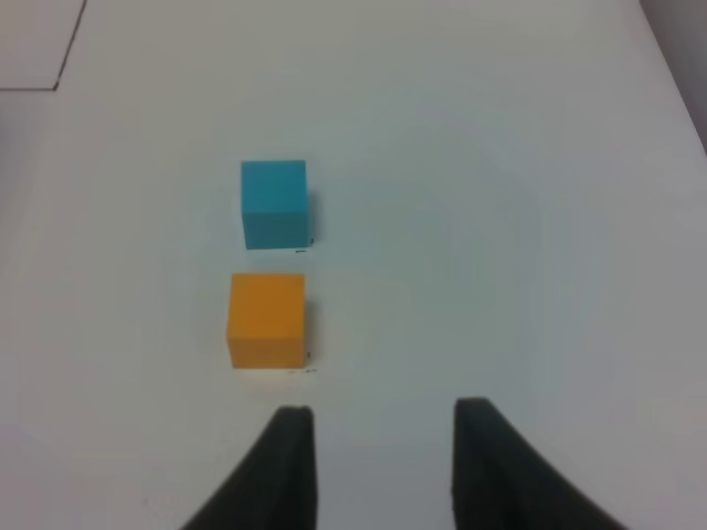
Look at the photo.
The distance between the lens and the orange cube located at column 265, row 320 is 36.1 centimeters.
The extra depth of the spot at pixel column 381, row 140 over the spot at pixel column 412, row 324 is 8.8 centimeters.
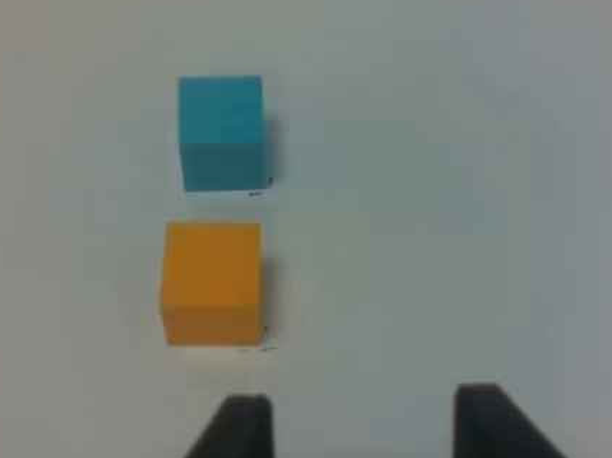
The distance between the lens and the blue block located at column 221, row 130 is 40.8 centimeters.
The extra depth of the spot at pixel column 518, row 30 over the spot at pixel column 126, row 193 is 7.8 centimeters.
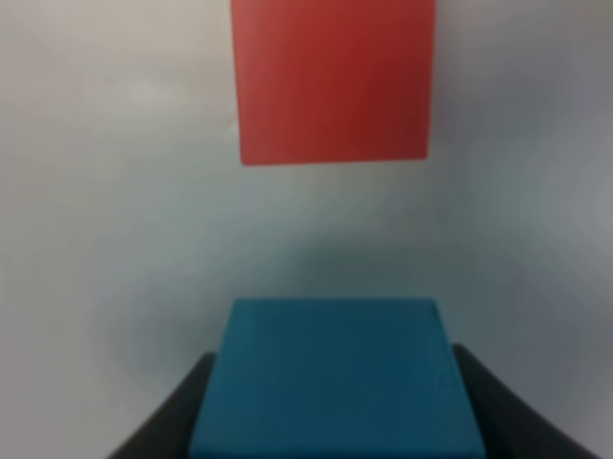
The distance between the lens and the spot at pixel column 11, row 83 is 16.4 centimeters.
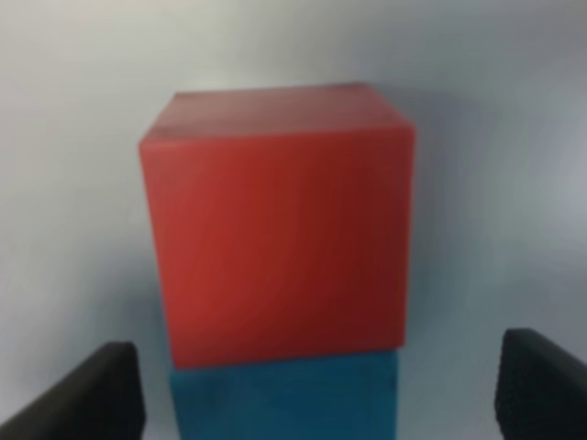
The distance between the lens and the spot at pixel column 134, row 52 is 11.9 centimeters.
